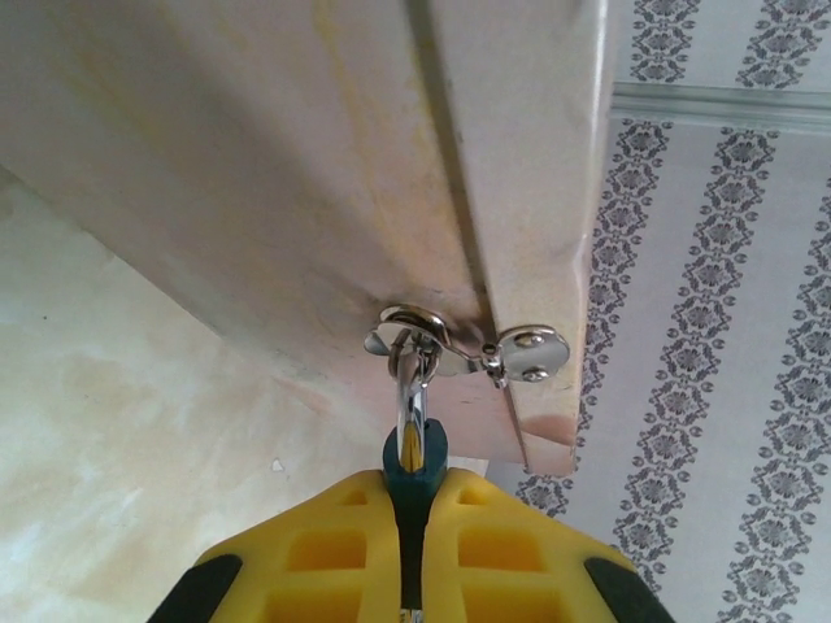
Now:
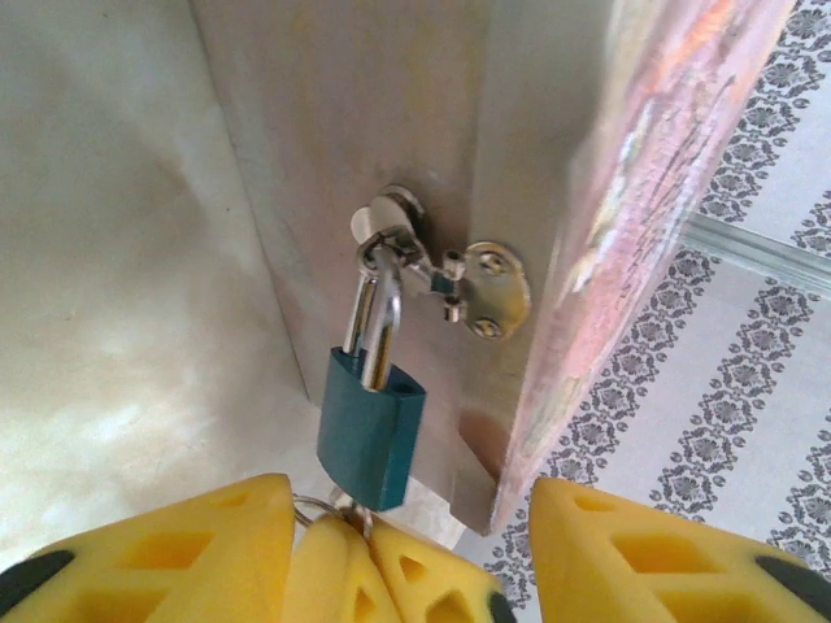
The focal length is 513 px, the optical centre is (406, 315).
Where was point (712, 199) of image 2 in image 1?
[647, 64]
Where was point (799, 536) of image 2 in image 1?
[804, 373]
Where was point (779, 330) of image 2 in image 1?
[746, 178]
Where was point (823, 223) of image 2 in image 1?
[764, 56]
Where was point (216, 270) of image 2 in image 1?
[64, 372]
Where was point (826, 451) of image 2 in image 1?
[814, 284]
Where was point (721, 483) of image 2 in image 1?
[721, 345]
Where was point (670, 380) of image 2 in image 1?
[650, 260]
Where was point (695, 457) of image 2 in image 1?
[690, 328]
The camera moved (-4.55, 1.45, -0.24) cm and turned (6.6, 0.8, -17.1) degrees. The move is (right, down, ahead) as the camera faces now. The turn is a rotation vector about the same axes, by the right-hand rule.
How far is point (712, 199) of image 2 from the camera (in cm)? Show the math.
Same point in image 1: (647, 64)
Lens distortion: small
With the camera's turn undone = (647, 64) rotated by (-6.6, -0.8, 17.1) degrees = (681, 210)
Shift in x = 681 - 712 = -31 px
Pixels from centre = 681 - 406 = 275 px
Depth = (focal length * move right - pixels from centre * move ahead) / shift = (513 * (-4.55) - 275 * (-0.24)) / (-31) = (-2334.15 - (-66)) / (-31) = -2268.15 / (-31) = 73.2 cm
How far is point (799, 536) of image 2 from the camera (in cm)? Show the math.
Same point in image 1: (804, 373)
Lens distortion: small
With the camera's turn undone = (804, 373) rotated by (-6.6, -0.8, 17.1) degrees = (762, 549)
Shift in x = 762 - 799 = -37 px
Pixels from centre = 762 - 406 = 356 px
Depth = (focal length * move right - pixels from centre * move ahead) / shift = (513 * (-4.55) - 356 * (-0.24)) / (-37) = (-2334.15 - (-85.44)) / (-37) = -2248.71 / (-37) = 60.8 cm
